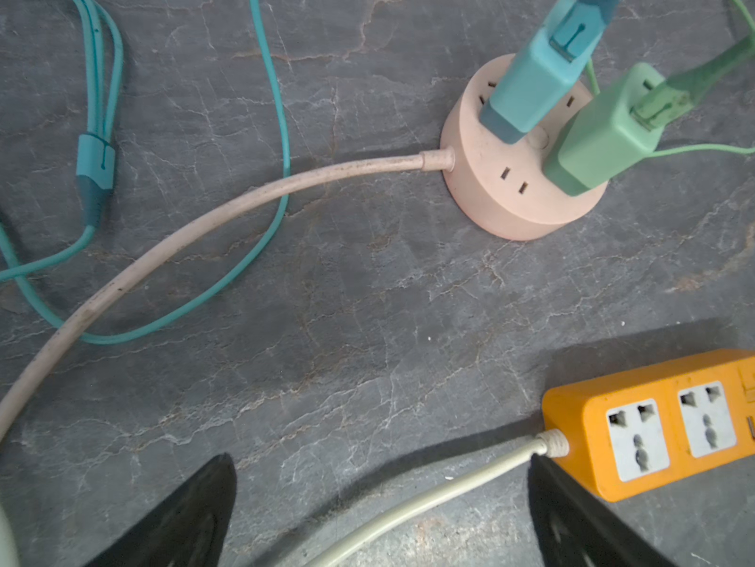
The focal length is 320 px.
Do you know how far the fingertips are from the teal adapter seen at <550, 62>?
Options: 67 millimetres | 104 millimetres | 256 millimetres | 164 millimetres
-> 164 millimetres
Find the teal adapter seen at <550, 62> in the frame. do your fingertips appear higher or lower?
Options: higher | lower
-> lower
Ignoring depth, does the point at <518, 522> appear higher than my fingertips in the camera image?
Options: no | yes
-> no
